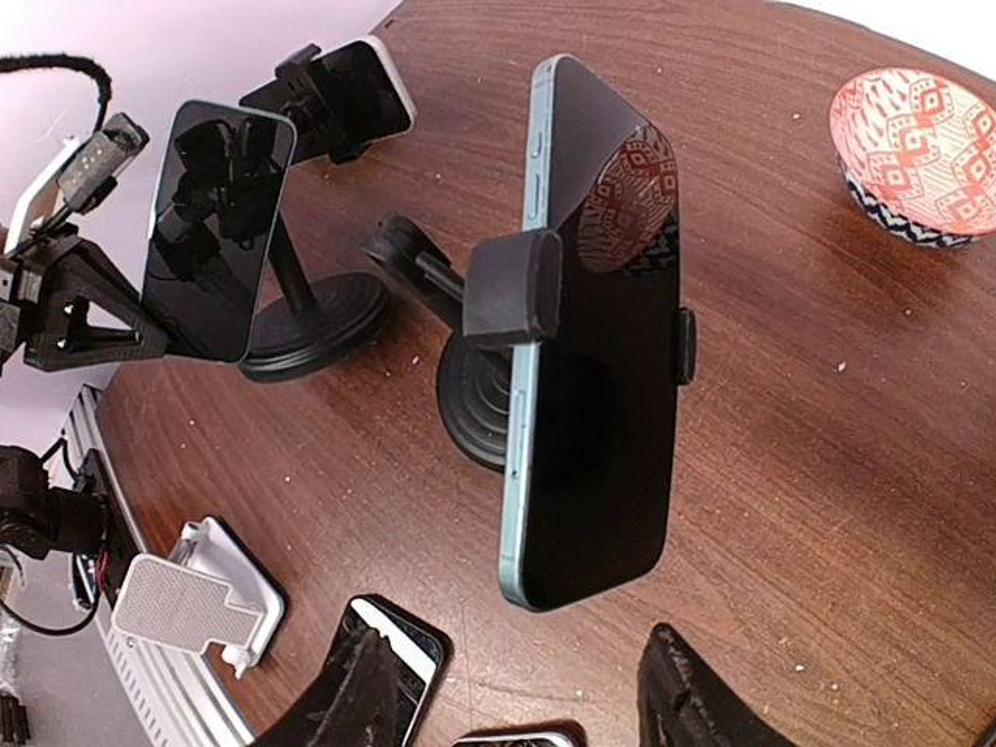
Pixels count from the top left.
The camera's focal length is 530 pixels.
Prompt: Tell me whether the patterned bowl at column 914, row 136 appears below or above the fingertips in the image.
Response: The patterned bowl at column 914, row 136 appears above the fingertips in the image.

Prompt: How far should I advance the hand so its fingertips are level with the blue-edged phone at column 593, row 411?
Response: The blue-edged phone at column 593, row 411: 5.1 cm.

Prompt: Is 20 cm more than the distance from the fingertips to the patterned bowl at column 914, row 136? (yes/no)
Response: No

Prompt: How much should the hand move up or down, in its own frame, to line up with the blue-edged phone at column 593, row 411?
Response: It's 2.6 cm up.

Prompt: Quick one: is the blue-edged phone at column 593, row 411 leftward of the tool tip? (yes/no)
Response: No

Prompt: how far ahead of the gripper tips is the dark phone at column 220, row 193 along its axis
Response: Estimated 19.7 cm.

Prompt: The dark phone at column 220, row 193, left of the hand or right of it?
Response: Pretty sure it's left.

